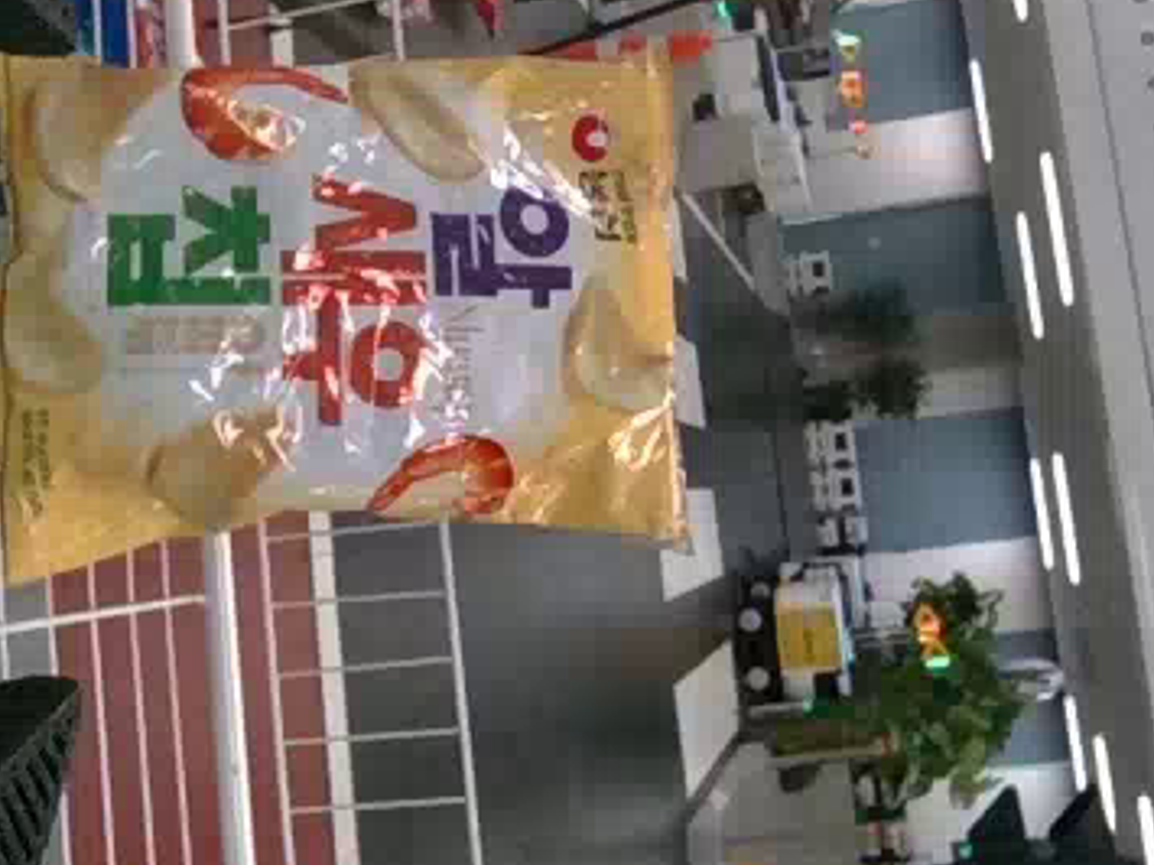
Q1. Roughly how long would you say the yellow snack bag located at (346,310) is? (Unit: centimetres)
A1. 22.3

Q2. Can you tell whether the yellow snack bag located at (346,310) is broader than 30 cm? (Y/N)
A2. N

